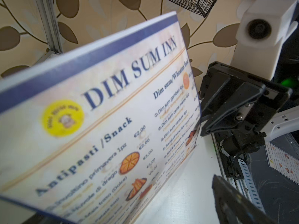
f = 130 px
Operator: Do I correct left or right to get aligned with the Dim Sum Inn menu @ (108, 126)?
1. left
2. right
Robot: 1
